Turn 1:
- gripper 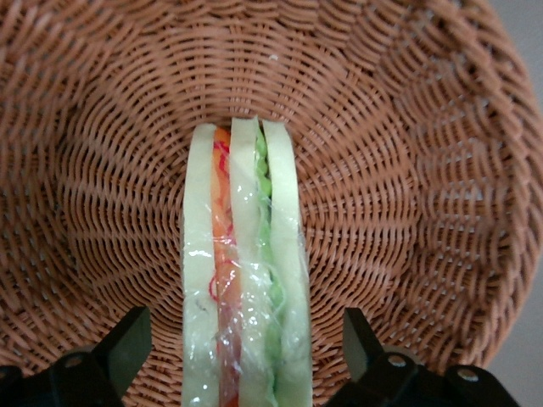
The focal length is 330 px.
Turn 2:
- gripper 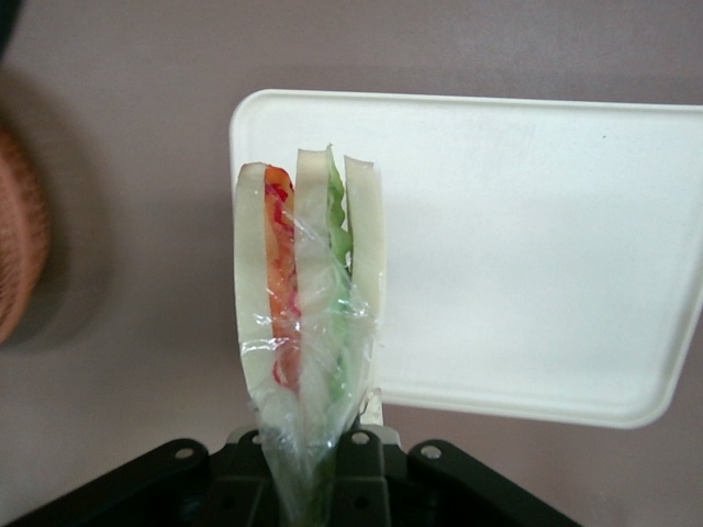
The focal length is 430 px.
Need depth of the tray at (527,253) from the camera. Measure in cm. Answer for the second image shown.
35
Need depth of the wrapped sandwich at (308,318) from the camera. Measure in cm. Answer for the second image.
13
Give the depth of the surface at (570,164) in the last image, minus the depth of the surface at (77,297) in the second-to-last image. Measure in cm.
11
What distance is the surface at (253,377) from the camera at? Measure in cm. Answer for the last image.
12
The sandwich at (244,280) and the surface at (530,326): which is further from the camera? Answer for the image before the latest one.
surface at (530,326)
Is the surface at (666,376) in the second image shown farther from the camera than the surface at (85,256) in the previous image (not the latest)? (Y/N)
Y.
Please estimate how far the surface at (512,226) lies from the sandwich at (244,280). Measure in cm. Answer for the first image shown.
12
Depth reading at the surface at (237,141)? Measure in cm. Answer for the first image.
15
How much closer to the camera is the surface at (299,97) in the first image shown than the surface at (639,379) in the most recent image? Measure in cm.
19
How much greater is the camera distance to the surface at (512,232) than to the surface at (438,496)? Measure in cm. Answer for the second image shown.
24
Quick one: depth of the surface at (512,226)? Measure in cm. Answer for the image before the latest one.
15
